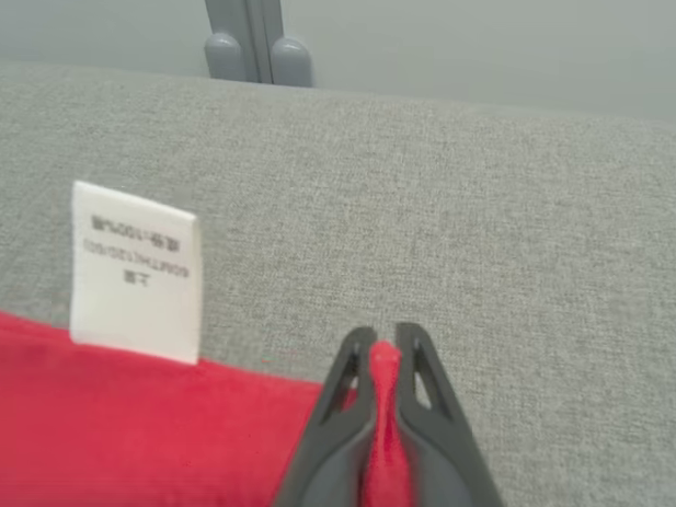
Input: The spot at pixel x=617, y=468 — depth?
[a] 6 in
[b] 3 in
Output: [a] 6 in
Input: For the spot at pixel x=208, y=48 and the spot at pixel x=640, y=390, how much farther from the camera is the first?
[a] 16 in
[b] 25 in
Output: [a] 16 in
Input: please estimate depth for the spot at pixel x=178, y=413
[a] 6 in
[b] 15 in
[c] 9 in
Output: [a] 6 in
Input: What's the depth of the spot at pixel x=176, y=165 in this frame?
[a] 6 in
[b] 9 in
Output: [b] 9 in
